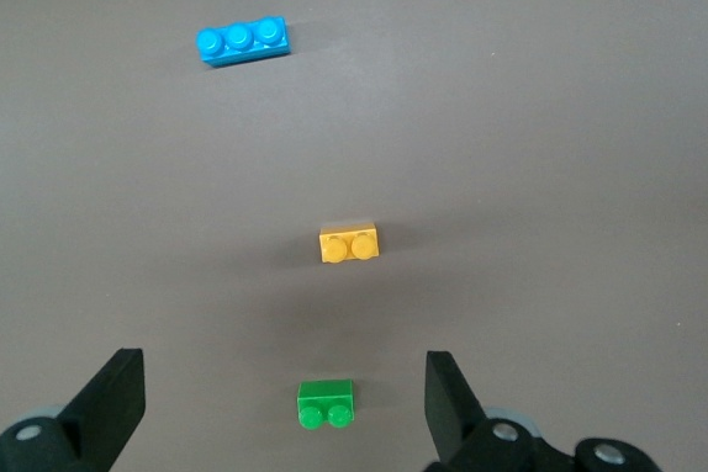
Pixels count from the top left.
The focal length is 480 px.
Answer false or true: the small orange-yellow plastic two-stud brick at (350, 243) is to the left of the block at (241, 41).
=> False.
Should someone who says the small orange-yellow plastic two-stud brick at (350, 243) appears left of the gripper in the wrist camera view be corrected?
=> Yes.
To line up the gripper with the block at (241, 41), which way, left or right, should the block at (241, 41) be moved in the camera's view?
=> Right.
